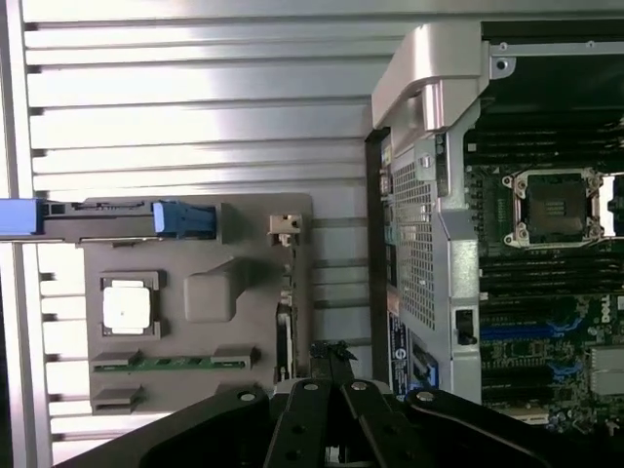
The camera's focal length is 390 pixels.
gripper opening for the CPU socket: 8.9 cm
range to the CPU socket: 36.3 cm
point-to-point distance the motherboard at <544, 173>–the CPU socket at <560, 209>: 3.8 cm
